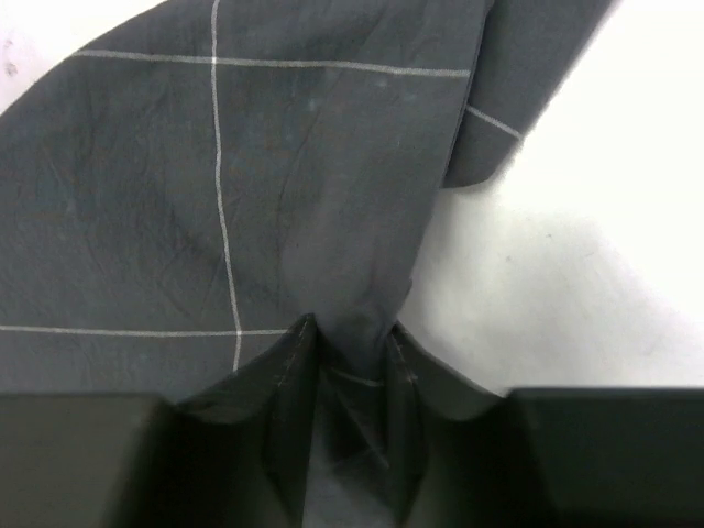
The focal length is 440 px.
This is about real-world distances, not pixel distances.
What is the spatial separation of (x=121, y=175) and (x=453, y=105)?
0.11 metres

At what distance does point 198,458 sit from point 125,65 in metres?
0.13

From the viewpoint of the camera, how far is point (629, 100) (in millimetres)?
117

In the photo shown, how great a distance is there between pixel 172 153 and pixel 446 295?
10.0cm

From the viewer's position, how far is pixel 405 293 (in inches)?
5.23

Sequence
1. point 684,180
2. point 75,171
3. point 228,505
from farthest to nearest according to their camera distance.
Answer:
point 75,171, point 684,180, point 228,505

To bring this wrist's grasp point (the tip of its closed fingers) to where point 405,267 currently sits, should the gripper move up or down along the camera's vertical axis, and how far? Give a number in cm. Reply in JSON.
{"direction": "up", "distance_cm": 1.9}

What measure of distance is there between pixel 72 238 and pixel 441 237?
121 millimetres

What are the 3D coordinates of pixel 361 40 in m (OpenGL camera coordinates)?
(0.004, 0.066, -0.128)

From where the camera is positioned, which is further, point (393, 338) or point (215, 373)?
point (215, 373)

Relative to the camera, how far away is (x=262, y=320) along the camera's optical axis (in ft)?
0.49

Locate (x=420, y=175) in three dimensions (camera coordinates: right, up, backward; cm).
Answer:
(2.1, 2.5, -12.7)

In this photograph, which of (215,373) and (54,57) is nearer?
(215,373)

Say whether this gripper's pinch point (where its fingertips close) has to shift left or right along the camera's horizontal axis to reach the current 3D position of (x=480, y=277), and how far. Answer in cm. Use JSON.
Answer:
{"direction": "right", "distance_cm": 4.2}

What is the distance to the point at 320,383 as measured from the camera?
13.9 cm

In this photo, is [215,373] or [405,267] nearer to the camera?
[405,267]

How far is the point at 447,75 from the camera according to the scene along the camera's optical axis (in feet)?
0.41

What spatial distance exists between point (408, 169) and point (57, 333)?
13.0 cm

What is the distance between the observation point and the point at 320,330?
137mm

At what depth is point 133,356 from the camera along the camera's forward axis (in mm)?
150

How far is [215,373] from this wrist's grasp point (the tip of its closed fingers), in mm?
50

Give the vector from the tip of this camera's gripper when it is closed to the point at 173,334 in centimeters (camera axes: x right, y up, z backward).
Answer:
(-6.0, -0.4, 0.0)

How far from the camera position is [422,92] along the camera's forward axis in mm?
126

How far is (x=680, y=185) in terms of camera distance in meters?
0.12

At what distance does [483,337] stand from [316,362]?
55mm

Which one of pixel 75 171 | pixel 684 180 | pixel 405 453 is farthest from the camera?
pixel 75 171

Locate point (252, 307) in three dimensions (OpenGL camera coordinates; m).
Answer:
(-0.033, -0.015, -0.148)
